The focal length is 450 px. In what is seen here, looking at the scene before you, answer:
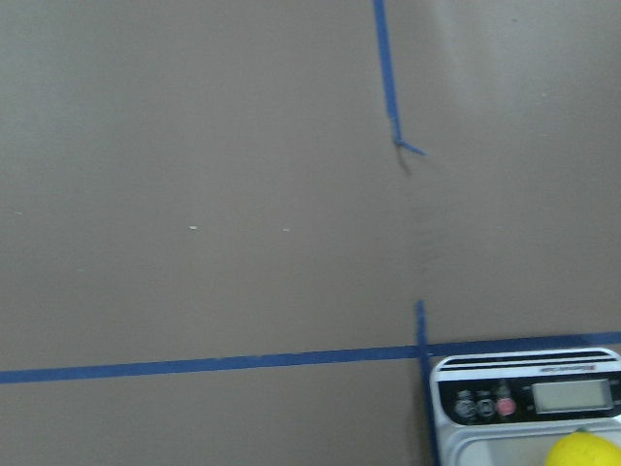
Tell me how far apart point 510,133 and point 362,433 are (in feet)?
0.917

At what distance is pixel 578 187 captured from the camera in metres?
0.379

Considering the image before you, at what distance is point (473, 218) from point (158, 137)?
28.2 centimetres

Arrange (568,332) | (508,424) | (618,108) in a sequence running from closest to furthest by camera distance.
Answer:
(508,424) → (568,332) → (618,108)

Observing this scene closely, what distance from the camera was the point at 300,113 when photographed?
39.8 cm

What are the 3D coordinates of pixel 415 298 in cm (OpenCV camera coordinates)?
(8.7, 5.2, 37.1)

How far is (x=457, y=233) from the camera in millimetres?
377

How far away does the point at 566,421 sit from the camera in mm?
329

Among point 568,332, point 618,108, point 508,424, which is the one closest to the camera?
point 508,424

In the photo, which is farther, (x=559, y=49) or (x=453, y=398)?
(x=559, y=49)

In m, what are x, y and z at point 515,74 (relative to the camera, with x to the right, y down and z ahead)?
(0.181, -0.142, 0.396)

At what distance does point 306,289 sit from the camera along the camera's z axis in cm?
37.5

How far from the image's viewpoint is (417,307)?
1.213 ft

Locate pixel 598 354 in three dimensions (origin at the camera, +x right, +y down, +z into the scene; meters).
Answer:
(0.219, 0.091, 0.341)

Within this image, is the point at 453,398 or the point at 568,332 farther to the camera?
the point at 568,332

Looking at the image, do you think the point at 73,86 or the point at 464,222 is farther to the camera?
the point at 73,86

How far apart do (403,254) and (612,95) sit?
23.2cm

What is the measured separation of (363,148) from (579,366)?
0.241m

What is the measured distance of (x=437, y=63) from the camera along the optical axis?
0.401 m

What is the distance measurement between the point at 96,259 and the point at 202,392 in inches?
5.68

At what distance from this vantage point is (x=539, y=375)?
33.8 centimetres

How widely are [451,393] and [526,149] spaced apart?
21.4cm

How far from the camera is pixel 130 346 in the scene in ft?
1.223
